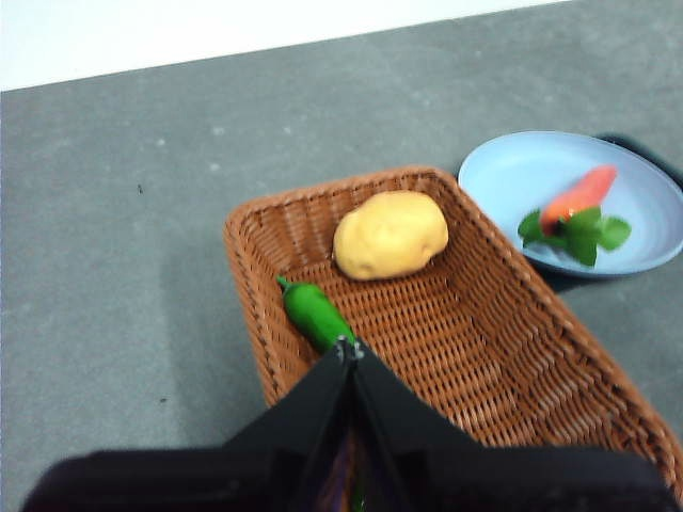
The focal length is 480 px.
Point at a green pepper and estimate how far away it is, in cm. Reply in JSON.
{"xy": [314, 312], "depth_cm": 33.3}
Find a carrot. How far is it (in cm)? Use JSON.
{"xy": [576, 200], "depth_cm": 44.9}
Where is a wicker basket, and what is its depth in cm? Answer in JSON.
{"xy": [513, 353], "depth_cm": 33.2}
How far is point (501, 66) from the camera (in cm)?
69.4
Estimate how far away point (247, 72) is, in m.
0.683
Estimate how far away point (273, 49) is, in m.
0.735
